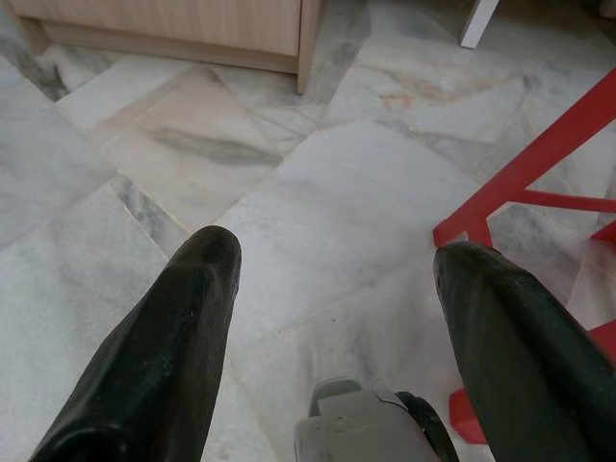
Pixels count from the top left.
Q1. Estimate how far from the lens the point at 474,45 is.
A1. 90.8 cm.

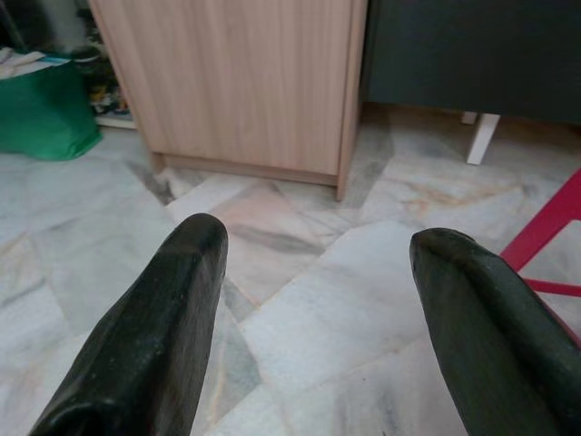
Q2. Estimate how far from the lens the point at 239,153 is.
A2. 95.7 cm.

